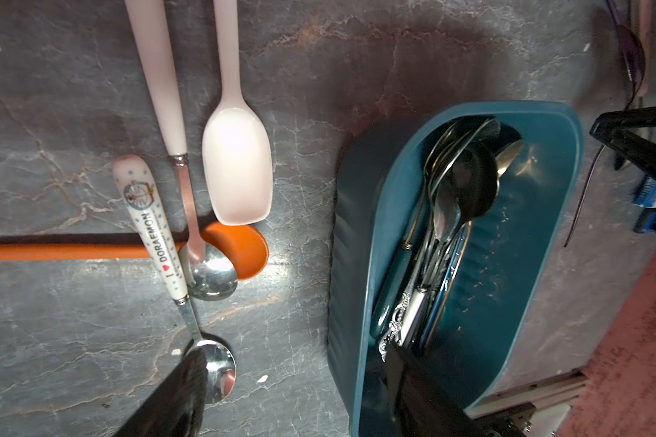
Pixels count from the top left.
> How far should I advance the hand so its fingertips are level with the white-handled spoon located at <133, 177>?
roughly 0.053 m
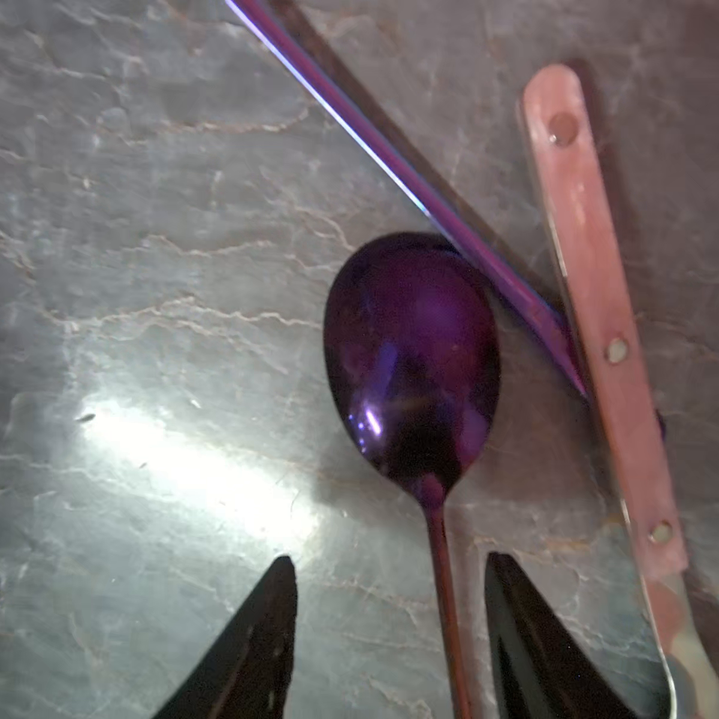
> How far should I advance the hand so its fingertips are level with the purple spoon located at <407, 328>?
roughly 0.015 m
